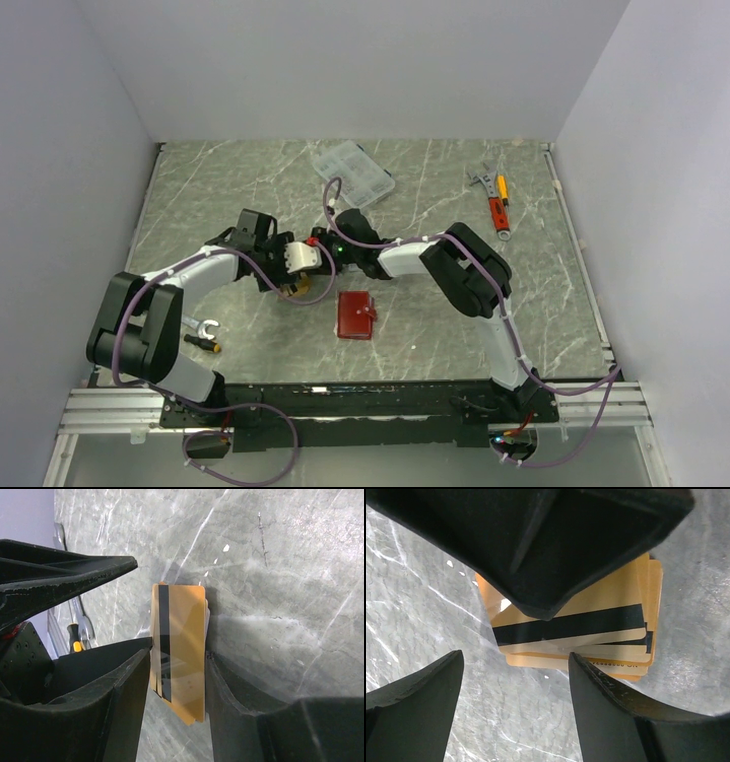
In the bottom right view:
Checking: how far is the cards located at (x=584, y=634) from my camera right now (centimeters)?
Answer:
Close to 14.4 cm.
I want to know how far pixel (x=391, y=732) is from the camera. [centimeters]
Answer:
Roughly 6.8 cm from the viewpoint.
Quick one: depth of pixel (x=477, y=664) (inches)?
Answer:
Somewhere near 7.2 in.
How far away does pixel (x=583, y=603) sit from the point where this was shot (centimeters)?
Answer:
About 13.8 cm.
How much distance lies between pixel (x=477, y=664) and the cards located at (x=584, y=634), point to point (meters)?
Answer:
0.083 m or so.
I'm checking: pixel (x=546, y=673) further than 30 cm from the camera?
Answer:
no
